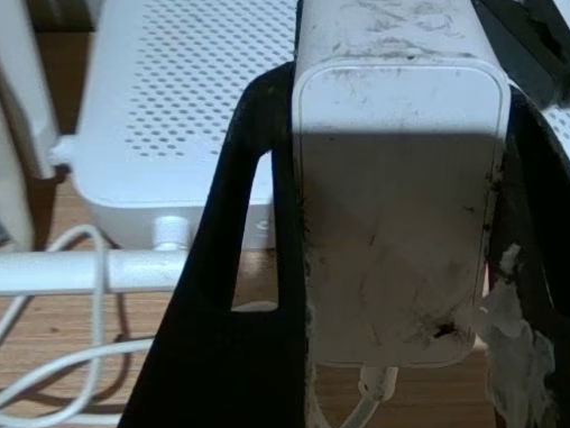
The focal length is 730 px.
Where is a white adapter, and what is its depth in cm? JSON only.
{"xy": [384, 185], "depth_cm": 11.4}
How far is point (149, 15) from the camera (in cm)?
33.3
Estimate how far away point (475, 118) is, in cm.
10.9
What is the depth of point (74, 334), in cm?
27.2
